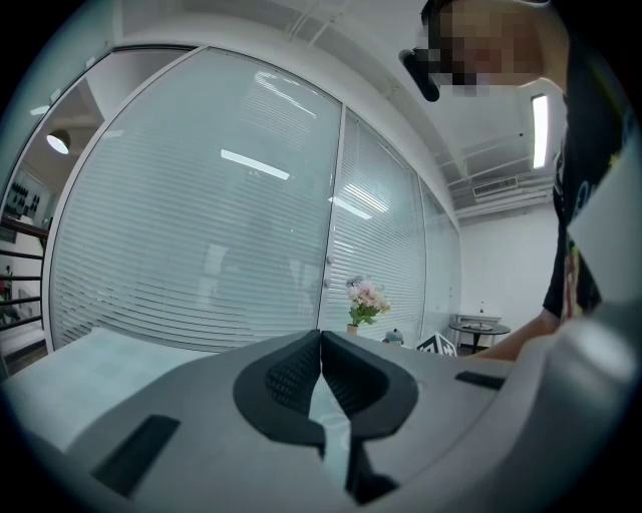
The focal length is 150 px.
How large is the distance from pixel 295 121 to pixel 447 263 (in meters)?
2.292

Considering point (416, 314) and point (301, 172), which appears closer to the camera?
point (301, 172)

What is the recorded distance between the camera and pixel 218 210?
42.9 centimetres

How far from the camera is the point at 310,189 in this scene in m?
0.630

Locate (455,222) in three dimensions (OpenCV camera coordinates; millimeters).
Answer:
(2629, -623, 2345)

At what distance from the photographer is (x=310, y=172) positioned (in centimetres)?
63.9

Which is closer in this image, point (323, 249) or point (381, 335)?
point (323, 249)

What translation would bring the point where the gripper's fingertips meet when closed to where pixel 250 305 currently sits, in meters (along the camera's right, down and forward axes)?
(-0.244, 0.115, 0.355)

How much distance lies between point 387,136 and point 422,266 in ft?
4.011

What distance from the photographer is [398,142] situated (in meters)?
1.240

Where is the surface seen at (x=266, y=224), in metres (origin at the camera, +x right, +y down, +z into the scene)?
(-0.195, -0.107, 0.518)

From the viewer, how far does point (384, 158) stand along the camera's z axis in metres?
1.045

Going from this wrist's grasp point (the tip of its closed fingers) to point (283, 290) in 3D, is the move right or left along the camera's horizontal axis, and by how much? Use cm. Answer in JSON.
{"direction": "left", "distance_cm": 14.4}

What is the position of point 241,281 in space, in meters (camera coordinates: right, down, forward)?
(-0.260, 0.086, 0.457)

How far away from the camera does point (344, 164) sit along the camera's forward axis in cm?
77.0

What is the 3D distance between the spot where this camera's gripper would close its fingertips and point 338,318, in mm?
583

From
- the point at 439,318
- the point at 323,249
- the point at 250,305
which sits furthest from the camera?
the point at 439,318

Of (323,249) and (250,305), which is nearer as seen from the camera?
(250,305)

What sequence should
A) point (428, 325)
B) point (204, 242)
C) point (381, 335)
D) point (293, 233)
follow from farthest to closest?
point (428, 325), point (381, 335), point (293, 233), point (204, 242)

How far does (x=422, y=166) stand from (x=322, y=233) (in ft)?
6.134

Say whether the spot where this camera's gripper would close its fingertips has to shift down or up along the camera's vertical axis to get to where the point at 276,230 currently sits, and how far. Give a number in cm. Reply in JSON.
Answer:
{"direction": "up", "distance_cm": 14.1}

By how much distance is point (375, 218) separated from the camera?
86.0cm

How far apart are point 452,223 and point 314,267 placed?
2901 millimetres

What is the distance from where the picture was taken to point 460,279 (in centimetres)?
221.8

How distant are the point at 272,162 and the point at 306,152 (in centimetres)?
19.4

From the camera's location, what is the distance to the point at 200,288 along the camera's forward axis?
0.386 meters

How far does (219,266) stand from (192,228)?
0.478 ft
